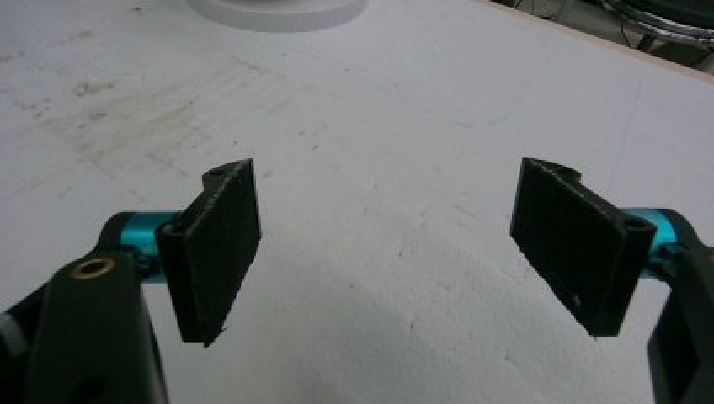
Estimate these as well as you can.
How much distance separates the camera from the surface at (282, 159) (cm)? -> ~19.6 cm
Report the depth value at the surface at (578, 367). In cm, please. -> ~13.5 cm
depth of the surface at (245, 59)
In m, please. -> ~0.260 m
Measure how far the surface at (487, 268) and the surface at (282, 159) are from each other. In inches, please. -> ~4.6 in
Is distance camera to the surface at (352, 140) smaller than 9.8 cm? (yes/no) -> no
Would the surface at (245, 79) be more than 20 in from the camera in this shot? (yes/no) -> no
